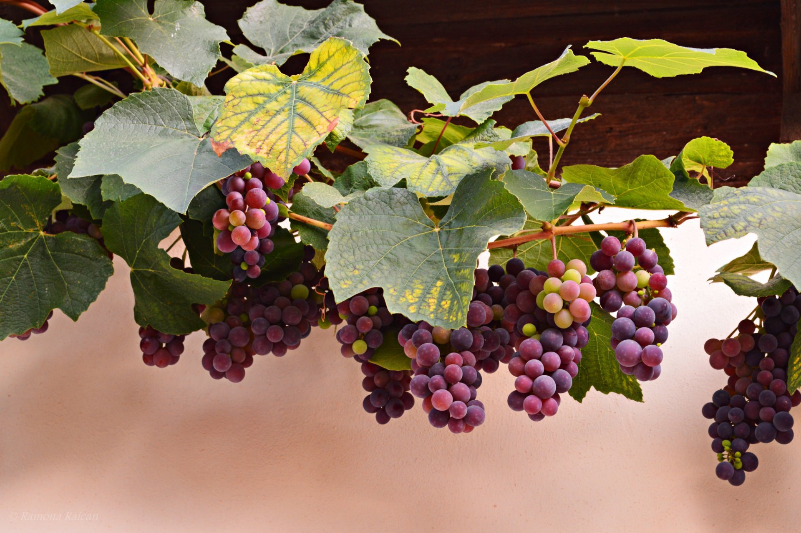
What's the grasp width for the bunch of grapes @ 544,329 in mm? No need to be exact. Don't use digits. Sixty-eight millimetres.
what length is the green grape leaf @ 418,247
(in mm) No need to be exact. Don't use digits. One hundred sixty-six millimetres.
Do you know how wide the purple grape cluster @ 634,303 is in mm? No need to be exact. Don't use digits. Fifty-five millimetres.
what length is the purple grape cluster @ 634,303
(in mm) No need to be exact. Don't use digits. One hundred eighteen millimetres.
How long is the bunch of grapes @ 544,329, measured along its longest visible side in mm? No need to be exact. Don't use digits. One hundred twenty-eight millimetres.
